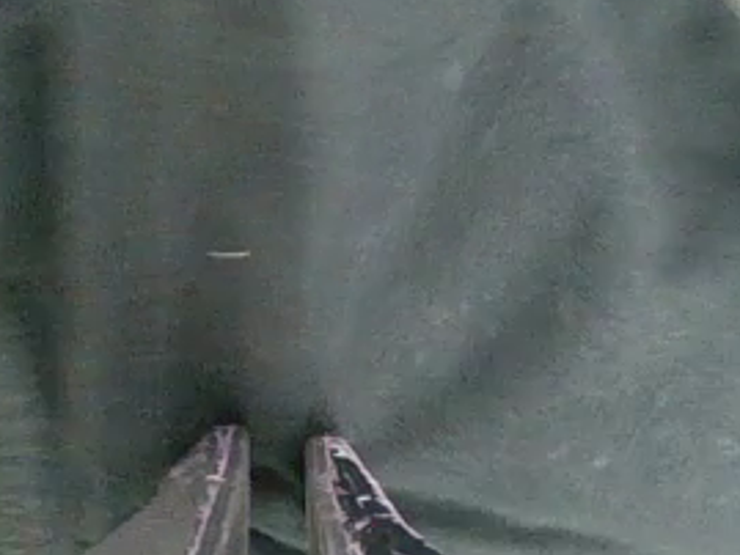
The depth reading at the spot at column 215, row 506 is 110 millimetres.
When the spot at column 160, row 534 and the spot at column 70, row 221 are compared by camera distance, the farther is the spot at column 70, row 221.
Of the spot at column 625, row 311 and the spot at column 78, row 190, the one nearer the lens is the spot at column 78, row 190.
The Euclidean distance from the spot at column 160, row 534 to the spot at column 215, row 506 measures 10 millimetres.
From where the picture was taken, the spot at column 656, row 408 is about 161 millimetres away.
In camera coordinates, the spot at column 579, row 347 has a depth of 154 millimetres.
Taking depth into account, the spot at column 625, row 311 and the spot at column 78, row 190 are 77 millimetres apart.
